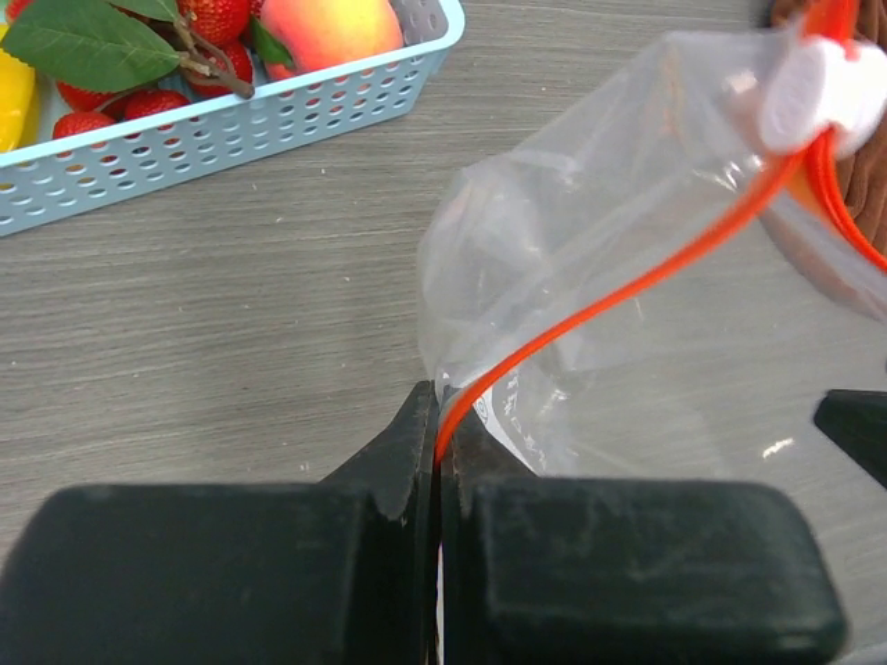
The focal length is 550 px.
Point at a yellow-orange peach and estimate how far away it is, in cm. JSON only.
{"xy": [327, 33], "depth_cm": 27.5}
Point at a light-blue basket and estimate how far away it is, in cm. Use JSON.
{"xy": [63, 179], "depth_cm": 25.5}
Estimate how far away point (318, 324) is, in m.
0.325
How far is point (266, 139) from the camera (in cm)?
30.5
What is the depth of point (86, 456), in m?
0.282
